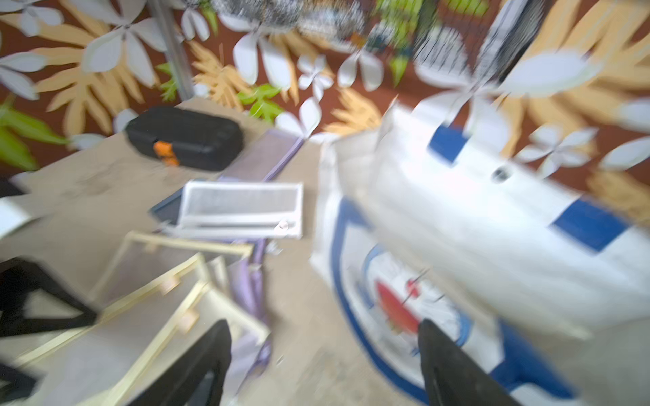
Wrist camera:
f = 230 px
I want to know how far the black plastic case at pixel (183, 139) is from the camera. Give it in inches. 19.8
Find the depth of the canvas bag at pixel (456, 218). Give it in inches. 11.5
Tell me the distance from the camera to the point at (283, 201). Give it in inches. 17.1
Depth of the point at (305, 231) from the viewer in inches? 17.7
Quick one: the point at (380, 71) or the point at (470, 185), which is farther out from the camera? point at (380, 71)
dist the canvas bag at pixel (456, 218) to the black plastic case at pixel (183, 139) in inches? 21.4
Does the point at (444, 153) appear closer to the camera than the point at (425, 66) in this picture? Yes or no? Yes
